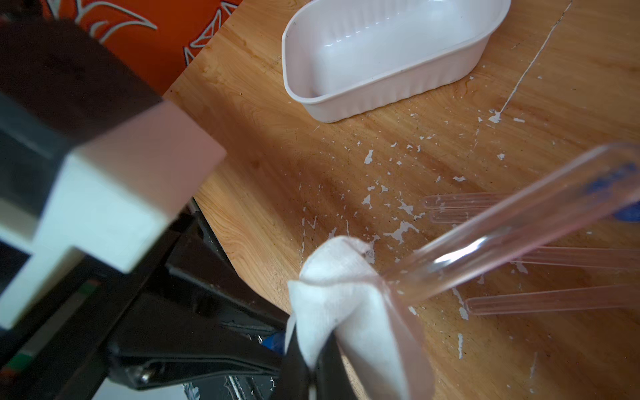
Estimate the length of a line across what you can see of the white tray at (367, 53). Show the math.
Real size ≈ 23.6 cm
Edges: (282, 61), (478, 61)
Size in the image = 478 - 282 = 196 px
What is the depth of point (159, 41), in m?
0.506
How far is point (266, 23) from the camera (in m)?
0.459
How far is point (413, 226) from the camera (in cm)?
24.7
